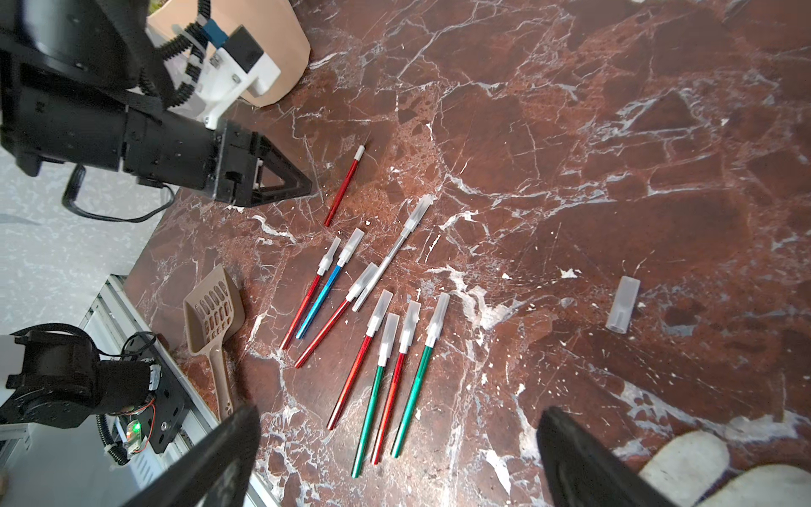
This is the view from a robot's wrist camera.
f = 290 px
To move the loose cap seen at (x=622, y=309) toward the middle of the image, do I slide it left or right?
left
If the image were flipped vertically, which would be further left, the loose cap seen at (x=622, y=309) or the capped knives?
the capped knives
